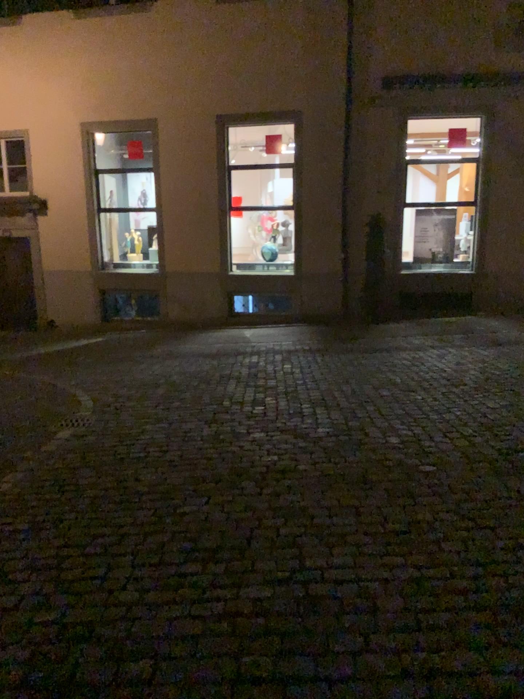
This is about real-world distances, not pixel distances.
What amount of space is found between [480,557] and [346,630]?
90 centimetres

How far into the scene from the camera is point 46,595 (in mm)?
2775

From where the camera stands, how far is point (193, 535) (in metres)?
3.32

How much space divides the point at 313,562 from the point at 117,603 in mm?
963

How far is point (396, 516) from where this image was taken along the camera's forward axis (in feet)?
11.2

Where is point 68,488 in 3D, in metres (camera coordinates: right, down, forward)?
(-1.36, 1.03, 4.12)

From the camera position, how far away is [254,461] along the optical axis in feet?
14.7

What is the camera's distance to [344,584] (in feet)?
8.95

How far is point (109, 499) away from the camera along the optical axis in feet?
12.8

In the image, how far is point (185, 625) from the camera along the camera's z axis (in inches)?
98.0

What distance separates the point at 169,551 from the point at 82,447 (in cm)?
212

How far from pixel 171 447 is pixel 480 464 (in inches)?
95.3

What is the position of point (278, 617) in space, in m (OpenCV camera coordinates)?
(0.07, 1.18, 2.50)

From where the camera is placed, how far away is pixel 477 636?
2.31 metres

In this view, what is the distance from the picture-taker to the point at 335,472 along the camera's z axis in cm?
415

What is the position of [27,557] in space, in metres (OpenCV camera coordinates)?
(-1.26, 1.16, 3.16)
